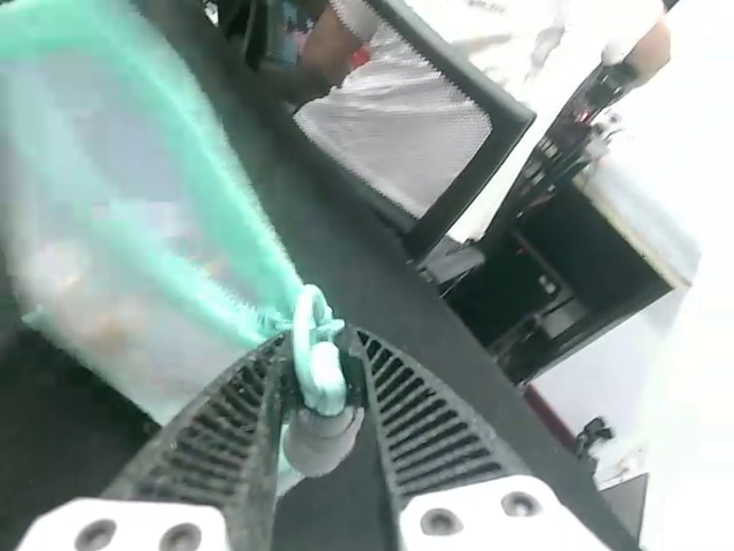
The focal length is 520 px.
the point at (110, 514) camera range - 0.07 metres
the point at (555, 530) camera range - 0.07 metres
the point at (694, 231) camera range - 1.59 metres
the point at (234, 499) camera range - 0.08 metres
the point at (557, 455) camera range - 0.51 metres
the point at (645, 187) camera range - 1.66 metres
